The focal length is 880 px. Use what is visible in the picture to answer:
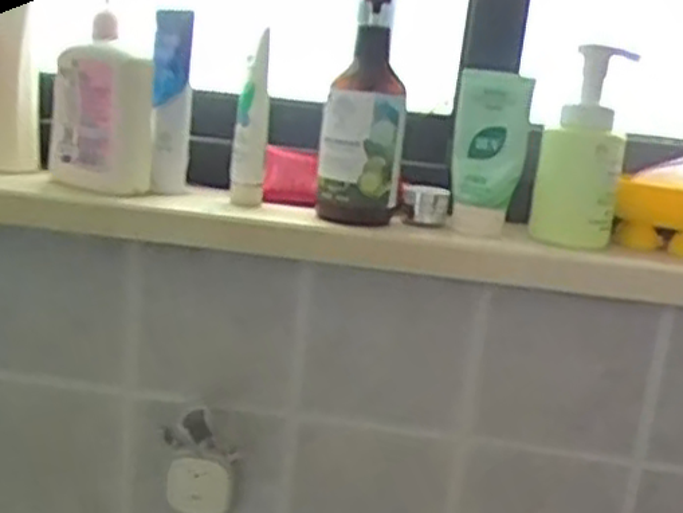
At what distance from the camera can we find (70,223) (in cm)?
68.9

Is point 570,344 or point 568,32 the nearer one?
point 570,344

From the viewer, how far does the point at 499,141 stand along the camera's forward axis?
722mm

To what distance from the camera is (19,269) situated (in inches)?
28.41

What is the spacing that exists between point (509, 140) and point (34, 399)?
1.542 ft

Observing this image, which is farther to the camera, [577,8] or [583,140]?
[577,8]

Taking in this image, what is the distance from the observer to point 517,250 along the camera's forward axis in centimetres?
71.1

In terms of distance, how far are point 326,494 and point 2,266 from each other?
340 millimetres

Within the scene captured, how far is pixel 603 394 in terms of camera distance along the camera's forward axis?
2.379 ft

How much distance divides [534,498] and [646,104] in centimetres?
34.5

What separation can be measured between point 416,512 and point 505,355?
0.165 metres

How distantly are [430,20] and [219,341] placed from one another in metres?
0.348

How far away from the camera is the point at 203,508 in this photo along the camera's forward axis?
2.527 ft

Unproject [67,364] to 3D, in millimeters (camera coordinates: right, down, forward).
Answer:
(-243, 96, 766)

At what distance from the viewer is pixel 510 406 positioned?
2.413 feet

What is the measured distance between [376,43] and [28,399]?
17.12 inches

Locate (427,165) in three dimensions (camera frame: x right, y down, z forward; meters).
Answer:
(0.077, -0.082, 0.794)

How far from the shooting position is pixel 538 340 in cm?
71.9

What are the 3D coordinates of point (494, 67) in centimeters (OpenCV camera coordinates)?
(13.0, -16.0, 75.1)

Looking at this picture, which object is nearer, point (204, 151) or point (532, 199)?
point (532, 199)

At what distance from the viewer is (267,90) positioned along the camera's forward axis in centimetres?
76.6
